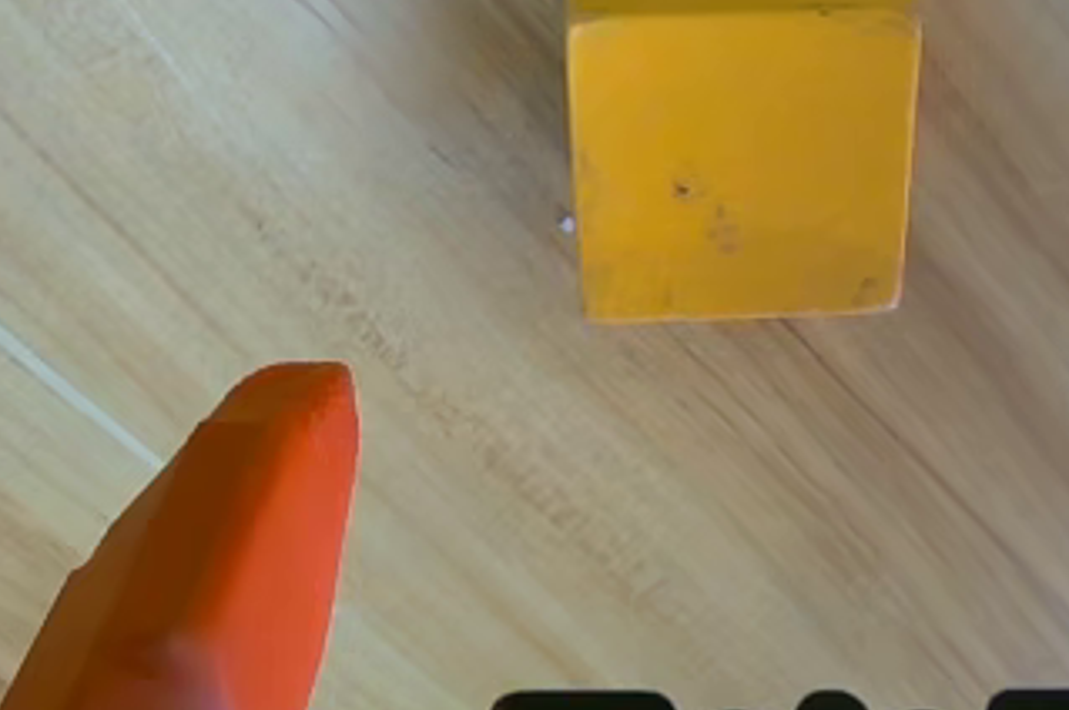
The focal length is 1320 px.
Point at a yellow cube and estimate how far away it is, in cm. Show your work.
Pixel: (742, 122)
Opposite edges: (567, 128), (915, 115)
Apparent size = √((915 - 567)² + (128 - 115)²) = 348 px
Physical size ≈ 4.1 cm
Distance from the camera = focal length × physical size / apparent size = 1320 × 4.1 / 348 = 15.6 cm
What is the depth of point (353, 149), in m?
0.193
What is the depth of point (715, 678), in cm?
25.2
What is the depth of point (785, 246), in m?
0.163
